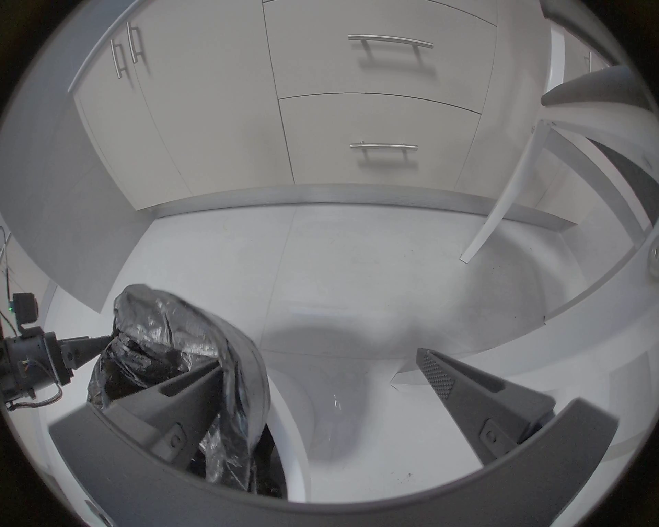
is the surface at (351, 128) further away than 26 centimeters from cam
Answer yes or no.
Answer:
Yes
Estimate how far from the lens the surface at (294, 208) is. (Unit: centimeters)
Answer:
The surface at (294, 208) appears at a camera distance of 57.7 centimeters.
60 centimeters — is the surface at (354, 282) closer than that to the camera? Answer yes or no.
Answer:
Yes
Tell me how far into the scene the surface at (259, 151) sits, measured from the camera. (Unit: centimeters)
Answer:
Measured from the camera, the surface at (259, 151) is 38.7 centimeters away.
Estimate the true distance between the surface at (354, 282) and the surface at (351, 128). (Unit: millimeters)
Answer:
The surface at (354, 282) and the surface at (351, 128) are 352 millimeters apart.
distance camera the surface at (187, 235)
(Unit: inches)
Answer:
Relative to the camera, the surface at (187, 235) sits at a depth of 21.5 inches.
